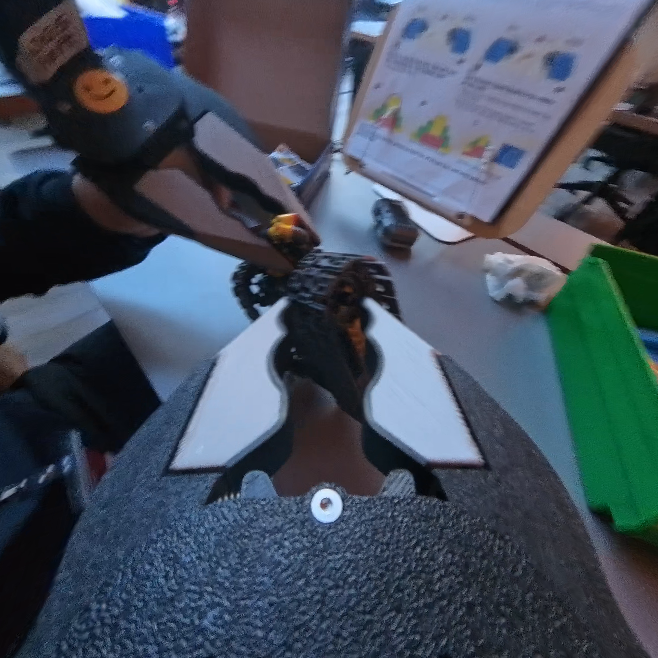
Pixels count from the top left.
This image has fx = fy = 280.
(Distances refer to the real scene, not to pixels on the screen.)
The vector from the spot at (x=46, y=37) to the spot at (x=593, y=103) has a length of 494 mm.
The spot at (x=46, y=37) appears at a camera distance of 129 mm.
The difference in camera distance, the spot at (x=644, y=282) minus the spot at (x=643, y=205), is -1257 mm.
